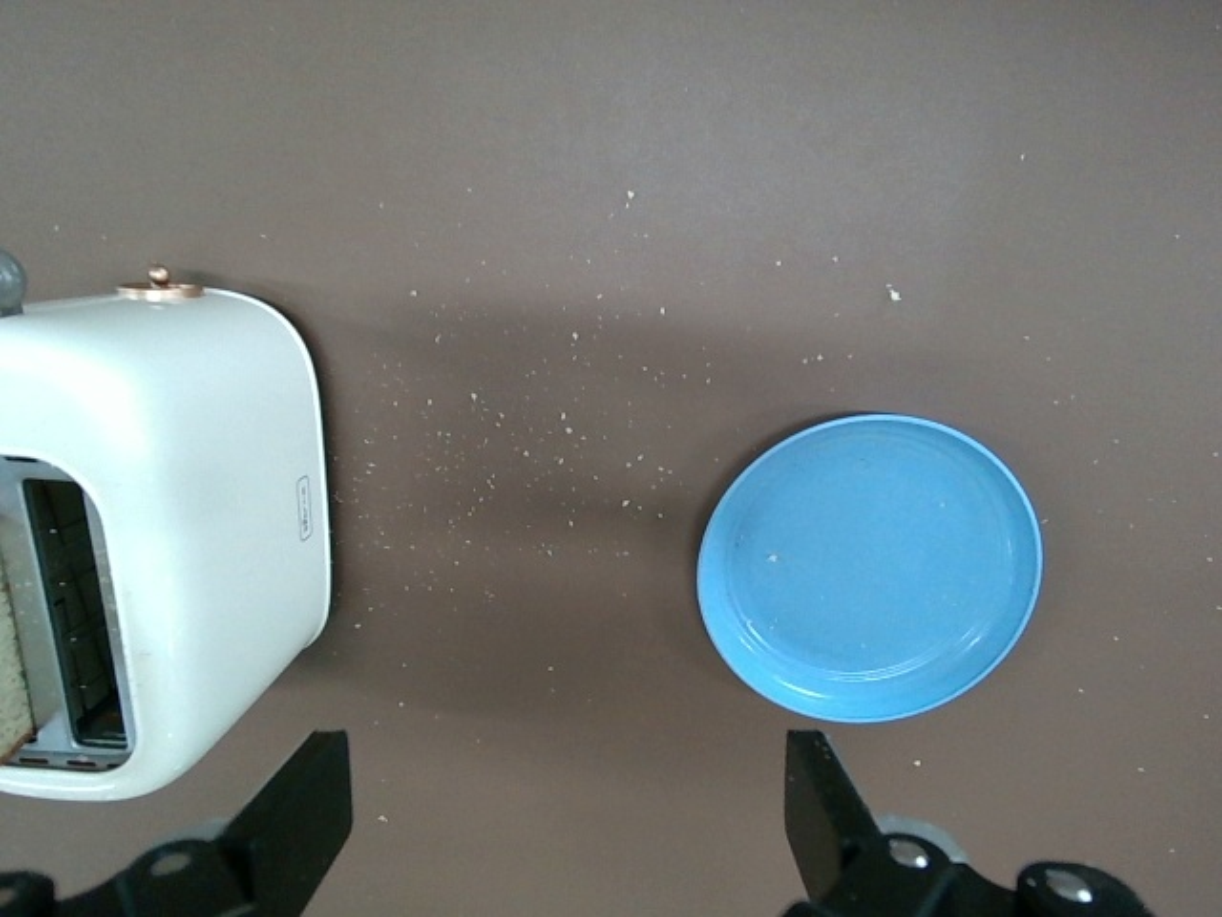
To reach the round blue plate near [871, 554], the white rounded toaster would have to move horizontally in the image, toward the right.
With the round blue plate near [871, 554] as reference, camera depth of the white rounded toaster: closer.
